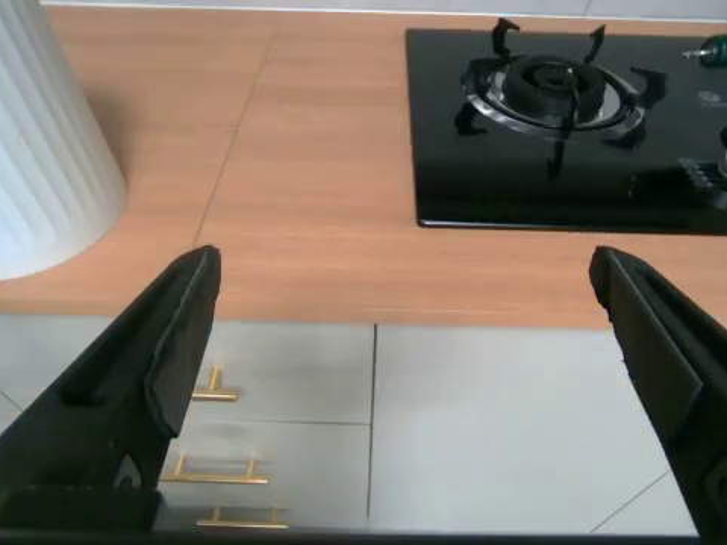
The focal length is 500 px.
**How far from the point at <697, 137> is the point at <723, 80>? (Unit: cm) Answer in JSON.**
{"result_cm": 14.9}

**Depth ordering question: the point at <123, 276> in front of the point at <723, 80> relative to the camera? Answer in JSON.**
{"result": true}

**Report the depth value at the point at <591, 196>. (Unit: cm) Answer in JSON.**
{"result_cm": 48.4}

